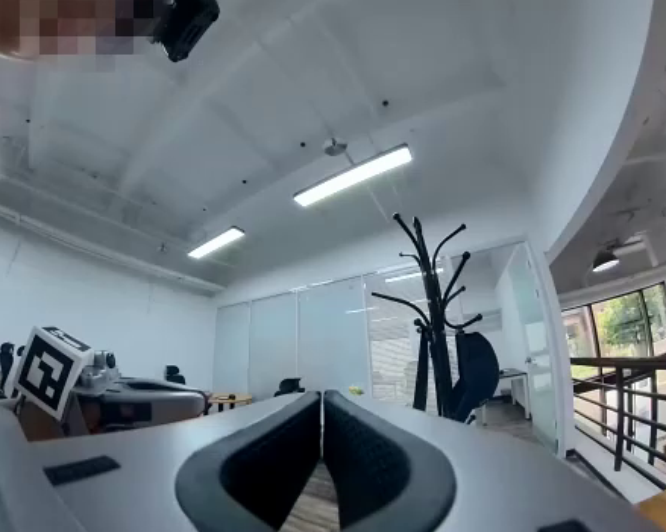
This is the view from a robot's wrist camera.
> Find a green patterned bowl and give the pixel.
I don't see the green patterned bowl anywhere in the frame.
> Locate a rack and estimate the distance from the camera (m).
(436, 306), 0.66 m
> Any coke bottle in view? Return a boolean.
False
